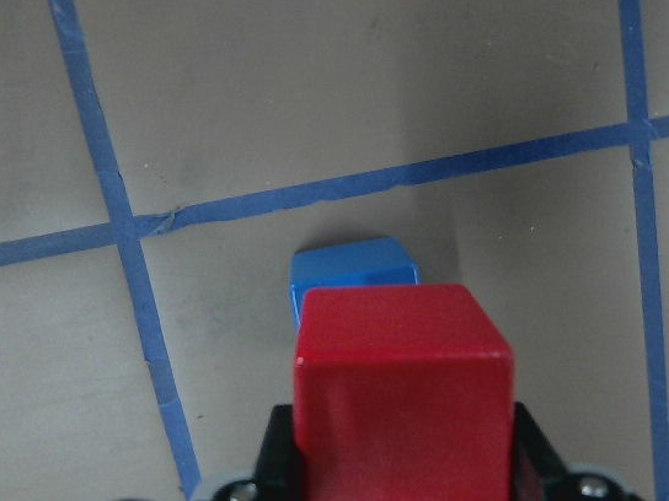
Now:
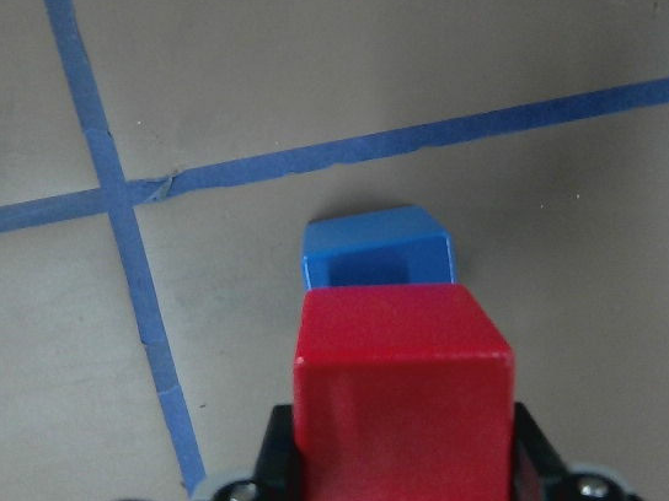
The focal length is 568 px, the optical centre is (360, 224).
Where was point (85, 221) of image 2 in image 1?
[96, 252]
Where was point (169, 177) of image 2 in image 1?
[172, 213]
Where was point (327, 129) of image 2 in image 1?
[312, 171]
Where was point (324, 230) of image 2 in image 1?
[309, 259]
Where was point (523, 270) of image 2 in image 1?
[485, 293]
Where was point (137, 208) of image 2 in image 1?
[142, 240]
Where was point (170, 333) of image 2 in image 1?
[171, 351]
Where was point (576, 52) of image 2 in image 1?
[527, 104]
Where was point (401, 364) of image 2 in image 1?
moved
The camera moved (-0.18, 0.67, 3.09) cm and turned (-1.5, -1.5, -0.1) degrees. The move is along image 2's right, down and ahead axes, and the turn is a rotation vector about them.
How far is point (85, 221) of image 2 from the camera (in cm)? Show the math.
Match in image 1: (96, 252)
Lens distortion: small
Corrected for the turn = (96, 252) rotated by (1.5, 1.5, 0.1) degrees = (114, 236)
Disparity in x = 114 - 85 = 29 px
Pixels from centre = 114 - 360 = -246 px
Depth = (focal length * move right - pixels from centre * move ahead) / disparity = (568 * (-0.18) - (-246) * 3.09) / 29 = (-102.24 - (-760.14)) / 29 = 657.9 / 29 = 22.7 cm
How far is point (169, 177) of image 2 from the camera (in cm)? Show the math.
Match in image 1: (172, 213)
Lens distortion: small
Corrected for the turn = (172, 213) rotated by (1.5, 1.5, 0.1) degrees = (188, 198)
Disparity in y = 198 - 177 = 21 px
Pixels from centre = 198 - 224 = -26 px
Depth = (focal length * move down - pixels from centre * move ahead) / disparity = (568 * 0.67 - (-26) * 3.09) / 21 = (380.56 - (-80.34)) / 21 = 460.9 / 21 = 21.9 cm
